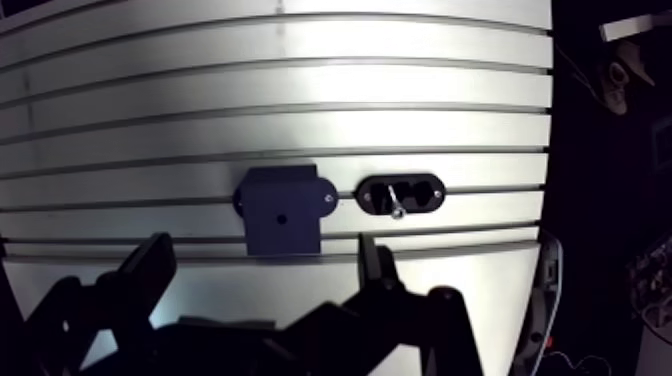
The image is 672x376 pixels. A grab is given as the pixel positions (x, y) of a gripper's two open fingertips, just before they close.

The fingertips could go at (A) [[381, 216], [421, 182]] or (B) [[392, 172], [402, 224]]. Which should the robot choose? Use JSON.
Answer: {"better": "B", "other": "slips"}

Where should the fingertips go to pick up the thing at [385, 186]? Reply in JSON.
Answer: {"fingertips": [[403, 225], [405, 171]]}

